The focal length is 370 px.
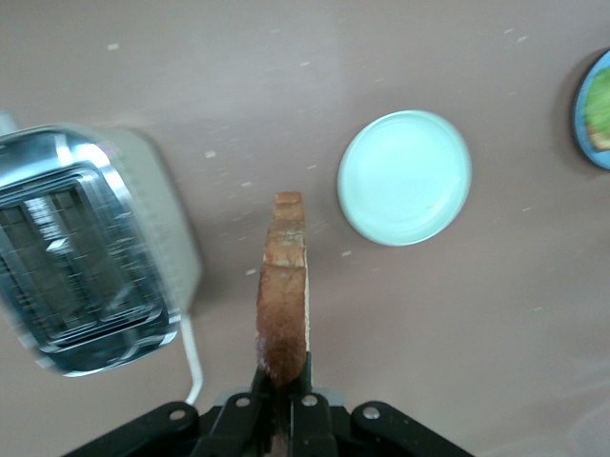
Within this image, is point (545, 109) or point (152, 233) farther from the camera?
point (545, 109)

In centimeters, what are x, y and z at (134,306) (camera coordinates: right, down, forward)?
(-17.8, 7.5, 37.7)

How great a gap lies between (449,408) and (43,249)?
69.5 cm

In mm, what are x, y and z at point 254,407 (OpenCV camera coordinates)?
(-17, 55, 115)

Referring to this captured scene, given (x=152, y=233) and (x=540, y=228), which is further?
(x=540, y=228)

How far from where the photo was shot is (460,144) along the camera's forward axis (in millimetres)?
542

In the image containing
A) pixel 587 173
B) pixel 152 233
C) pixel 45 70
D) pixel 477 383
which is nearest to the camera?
pixel 152 233

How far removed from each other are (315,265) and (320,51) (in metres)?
0.309

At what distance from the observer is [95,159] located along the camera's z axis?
335 mm

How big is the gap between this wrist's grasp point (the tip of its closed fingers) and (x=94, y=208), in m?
0.278

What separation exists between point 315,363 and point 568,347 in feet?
1.582

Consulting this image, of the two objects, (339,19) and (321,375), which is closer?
(339,19)

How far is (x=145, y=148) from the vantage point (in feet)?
1.515

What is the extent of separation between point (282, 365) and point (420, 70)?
512 millimetres

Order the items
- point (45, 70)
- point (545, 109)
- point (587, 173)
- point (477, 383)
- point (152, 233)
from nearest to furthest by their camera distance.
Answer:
1. point (152, 233)
2. point (45, 70)
3. point (545, 109)
4. point (587, 173)
5. point (477, 383)

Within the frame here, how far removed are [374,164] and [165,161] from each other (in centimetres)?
29.8

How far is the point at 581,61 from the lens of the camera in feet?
1.826

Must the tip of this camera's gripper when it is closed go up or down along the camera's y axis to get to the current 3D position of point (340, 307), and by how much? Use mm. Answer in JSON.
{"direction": "down", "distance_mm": 60}

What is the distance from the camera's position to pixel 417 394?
0.671 meters

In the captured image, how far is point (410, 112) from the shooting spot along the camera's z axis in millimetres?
520

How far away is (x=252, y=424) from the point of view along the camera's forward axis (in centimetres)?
10.6

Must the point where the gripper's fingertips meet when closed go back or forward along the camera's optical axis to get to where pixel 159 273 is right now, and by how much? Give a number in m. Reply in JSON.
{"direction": "forward", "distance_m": 0.208}

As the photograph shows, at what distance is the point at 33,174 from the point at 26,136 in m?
0.033

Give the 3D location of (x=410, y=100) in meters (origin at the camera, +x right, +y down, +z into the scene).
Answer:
(0.149, -0.193, 0.537)

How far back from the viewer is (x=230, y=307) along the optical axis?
579mm

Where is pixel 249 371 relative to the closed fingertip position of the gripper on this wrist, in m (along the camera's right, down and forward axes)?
(-0.088, 0.170, 0.448)

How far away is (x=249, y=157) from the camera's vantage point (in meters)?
0.526
